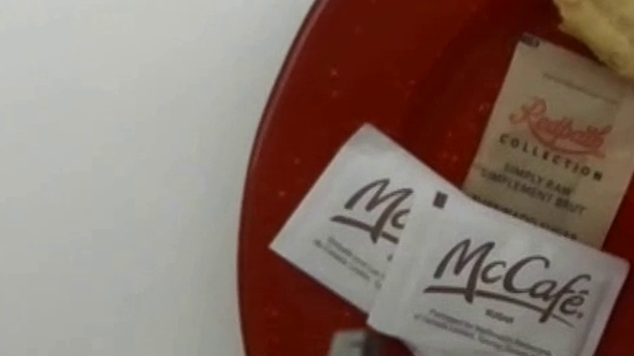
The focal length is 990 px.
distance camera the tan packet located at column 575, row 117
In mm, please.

~276 mm

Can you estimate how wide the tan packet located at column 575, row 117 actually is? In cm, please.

~4.3 cm

